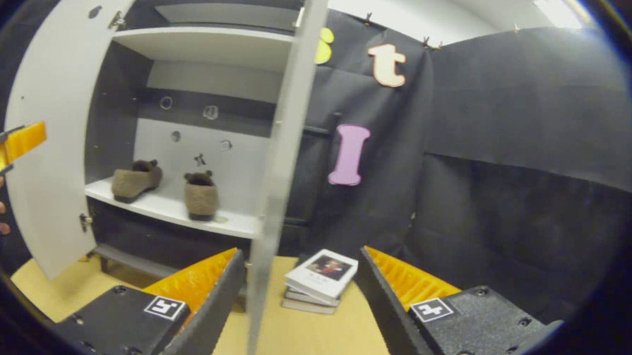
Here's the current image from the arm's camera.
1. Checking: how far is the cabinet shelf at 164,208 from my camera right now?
0.424 meters or so.
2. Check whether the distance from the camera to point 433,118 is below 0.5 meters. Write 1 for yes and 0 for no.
0
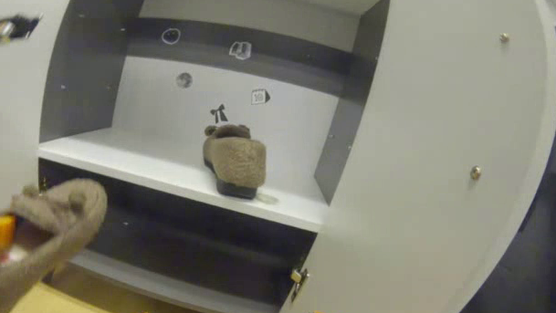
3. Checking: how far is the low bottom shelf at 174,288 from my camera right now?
0.395 meters or so.
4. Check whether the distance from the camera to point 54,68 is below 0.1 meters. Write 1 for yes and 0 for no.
0
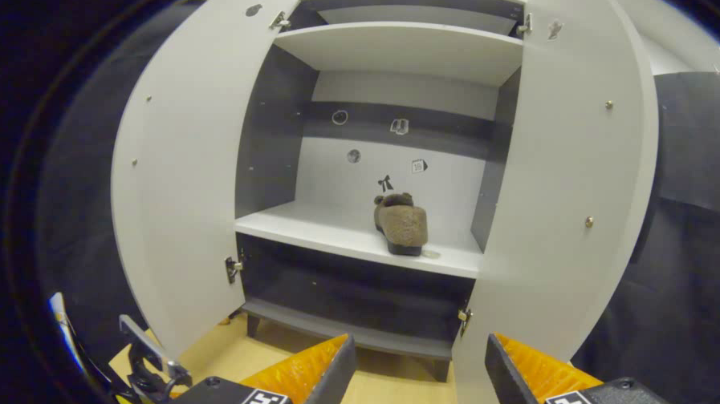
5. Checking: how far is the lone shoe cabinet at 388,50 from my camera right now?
0.470 meters or so.
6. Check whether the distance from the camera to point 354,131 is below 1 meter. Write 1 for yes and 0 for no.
1
